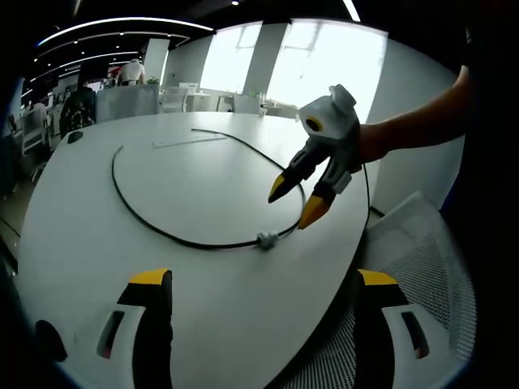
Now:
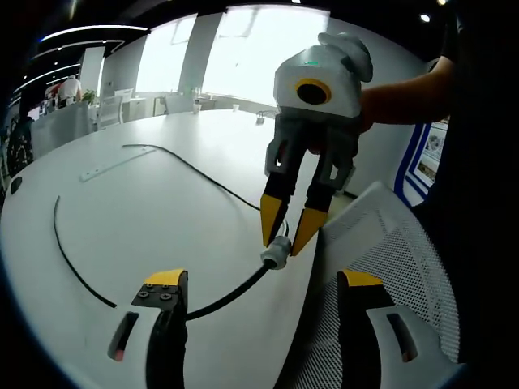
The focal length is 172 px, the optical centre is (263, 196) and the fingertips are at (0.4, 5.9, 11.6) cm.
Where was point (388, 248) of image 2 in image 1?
[422, 250]
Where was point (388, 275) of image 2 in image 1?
[419, 279]
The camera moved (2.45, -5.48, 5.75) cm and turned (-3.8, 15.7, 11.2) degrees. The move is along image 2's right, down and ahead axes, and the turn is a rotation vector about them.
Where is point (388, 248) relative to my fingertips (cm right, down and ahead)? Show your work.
Same point in image 1: (422, 250)
Lens distortion: too large to triangulate
Depth by eye: about 18.7 cm
Right of the camera: about 17.7 cm
Down from the camera: about 7.3 cm
Offset = (right, down, depth) - fingertips = (17.7, 7.3, 18.7) - (0.4, 5.9, 11.6) = (17.3, 1.4, 7.1) cm
Would the fingertips close on that exact spot? no
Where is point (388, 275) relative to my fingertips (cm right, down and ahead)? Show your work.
Same point in image 1: (419, 279)
Lens distortion: too large to triangulate
Depth by eye: about 16.0 cm
Right of the camera: about 16.0 cm
Down from the camera: about 10.2 cm
Offset = (right, down, depth) - fingertips = (16.0, 10.2, 16.0) - (0.4, 5.9, 11.6) = (15.6, 4.3, 4.4) cm
Would the fingertips close on that exact spot? no
